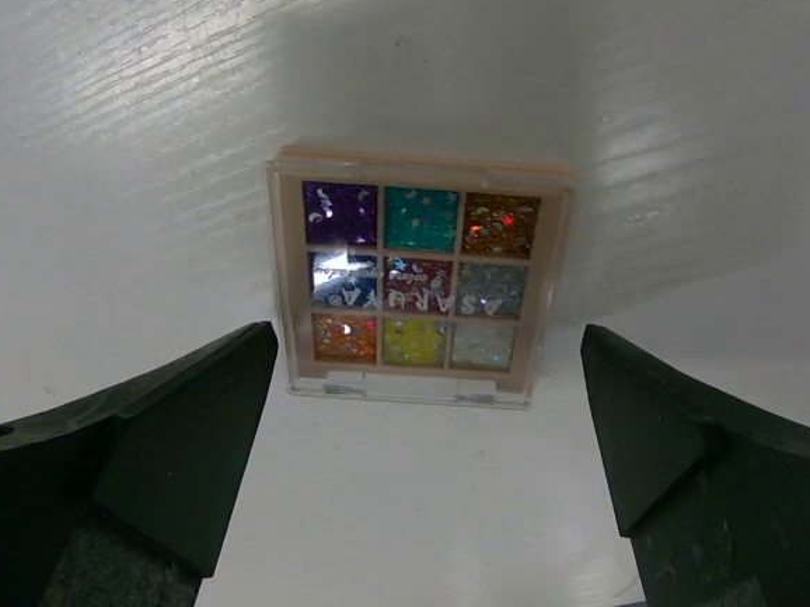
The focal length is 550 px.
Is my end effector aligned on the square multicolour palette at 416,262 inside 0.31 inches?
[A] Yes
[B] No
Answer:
[B] No
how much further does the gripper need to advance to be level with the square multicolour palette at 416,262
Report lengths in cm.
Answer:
1.0 centimeters
